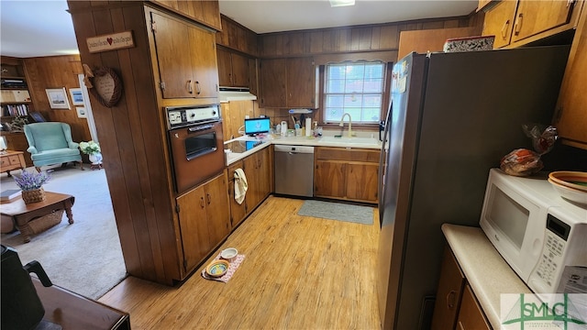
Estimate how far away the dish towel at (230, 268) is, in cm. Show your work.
Endpoints: (201, 275), (245, 256)
True size ≈ 43.4 cm
Size in the image = √((245 - 201)² + (275 - 256)²) = 48 px
Focal length ≈ 250 px
Distance = focal length × true size / size in the image = 250 × 43.4 / 48 = 226.0 cm
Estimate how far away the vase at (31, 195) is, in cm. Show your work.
Endpoints: (22, 197), (44, 194)
True size ≈ 26.3 cm
Size in the image = √((44 - 22)² + (197 - 194)²) = 22 px
Distance = focal length × true size / size in the image = 250 × 26.3 / 22 = 298.9 cm
